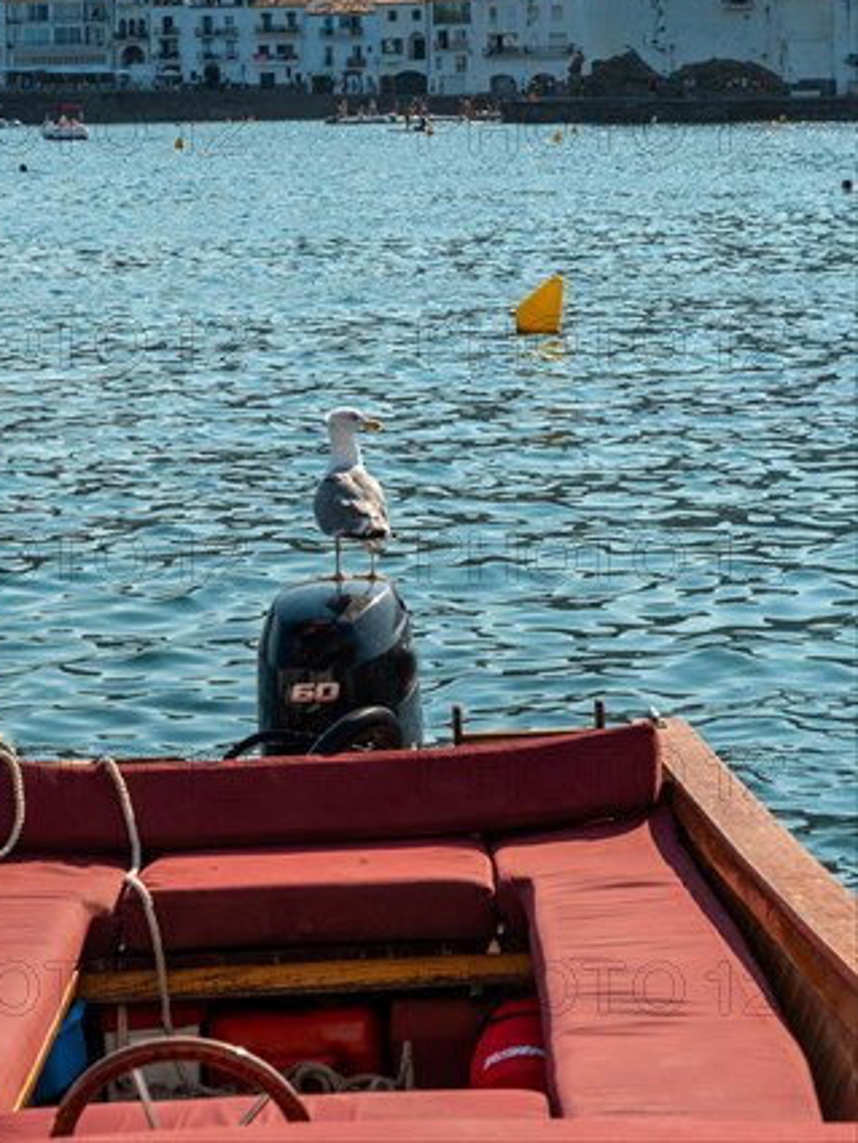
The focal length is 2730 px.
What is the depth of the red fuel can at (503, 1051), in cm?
690.0
